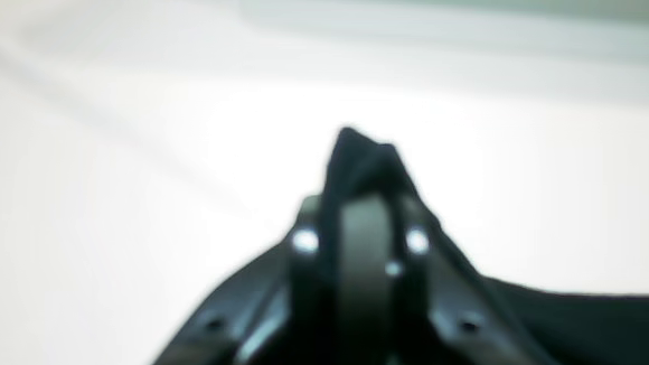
Measure the straight-line distance from point (322, 120) to point (140, 30). (Unit: cm) No need to be exact.
=> 19
Depth estimate for point (140, 30), please. (Unit: cm) No need to be exact.
=> 57
What's the range from the camera to point (6, 12) in cm? No need to be exact.
=> 58
Point (602, 286) is less than 100 cm from camera, true? (Y/N)
=> Y
